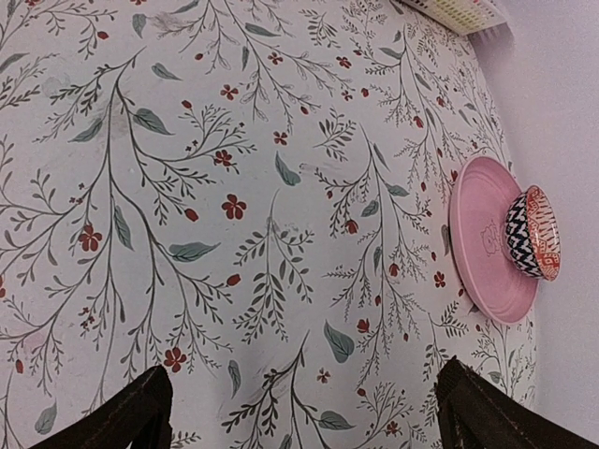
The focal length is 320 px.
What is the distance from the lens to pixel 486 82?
463 mm

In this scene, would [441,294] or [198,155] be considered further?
[441,294]

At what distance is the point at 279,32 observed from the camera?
268 mm

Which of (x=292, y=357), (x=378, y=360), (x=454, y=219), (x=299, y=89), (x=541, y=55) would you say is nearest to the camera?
(x=292, y=357)

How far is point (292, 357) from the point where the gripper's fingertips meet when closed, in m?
0.114

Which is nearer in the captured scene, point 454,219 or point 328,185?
point 328,185

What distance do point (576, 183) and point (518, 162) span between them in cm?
11.1

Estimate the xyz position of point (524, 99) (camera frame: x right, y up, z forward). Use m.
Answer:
(0.375, 0.206, 0.417)

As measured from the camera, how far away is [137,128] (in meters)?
0.190

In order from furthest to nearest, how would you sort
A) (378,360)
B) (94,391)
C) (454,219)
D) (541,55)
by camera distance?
(541,55), (454,219), (378,360), (94,391)

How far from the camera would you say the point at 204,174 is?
204mm

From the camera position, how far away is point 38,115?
6.21 inches

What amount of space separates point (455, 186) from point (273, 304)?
0.217 m

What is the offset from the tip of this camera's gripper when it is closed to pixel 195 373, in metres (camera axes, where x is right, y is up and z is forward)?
(-0.065, -0.039, 0.077)

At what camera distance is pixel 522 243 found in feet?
0.935

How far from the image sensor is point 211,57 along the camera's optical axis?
0.229 meters

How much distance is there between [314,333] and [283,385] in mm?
42

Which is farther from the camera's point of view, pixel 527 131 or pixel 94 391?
pixel 527 131

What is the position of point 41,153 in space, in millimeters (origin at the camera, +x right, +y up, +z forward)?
(-167, 44, 155)

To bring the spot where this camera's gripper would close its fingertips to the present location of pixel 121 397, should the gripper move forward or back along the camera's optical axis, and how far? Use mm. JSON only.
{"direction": "back", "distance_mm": 24}

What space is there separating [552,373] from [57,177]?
605mm

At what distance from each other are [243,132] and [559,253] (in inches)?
15.89

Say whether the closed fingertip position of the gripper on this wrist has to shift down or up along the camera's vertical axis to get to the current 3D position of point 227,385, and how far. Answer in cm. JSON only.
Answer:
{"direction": "down", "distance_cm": 4.9}

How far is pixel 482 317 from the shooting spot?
30.0cm

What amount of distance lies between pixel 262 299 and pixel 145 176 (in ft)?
0.361

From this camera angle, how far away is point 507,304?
12.40 inches

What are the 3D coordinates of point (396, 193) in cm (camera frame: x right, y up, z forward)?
(8.6, 2.7, 27.9)
